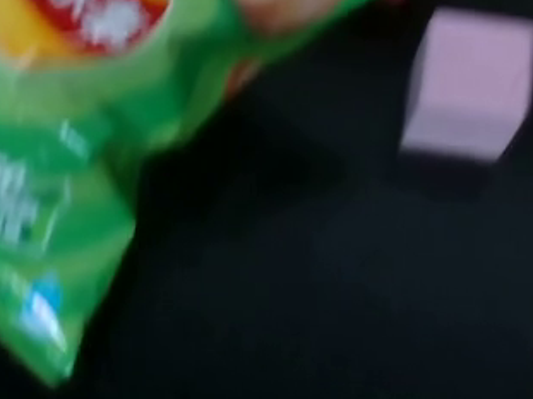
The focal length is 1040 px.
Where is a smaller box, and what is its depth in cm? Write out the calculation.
Location: (472, 83)
Endpoints: (461, 156), (481, 14)
Size in the image = sqrt((481 - 461)**2 + (156 - 14)**2) = 143 px
Actual size ~ 5.2 cm
Depth = focal length * actual size / size in the image = 1040 * 5.2 / 143 = 37.8 cm
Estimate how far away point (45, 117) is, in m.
0.321
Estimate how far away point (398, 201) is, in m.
0.390
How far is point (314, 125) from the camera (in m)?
0.401
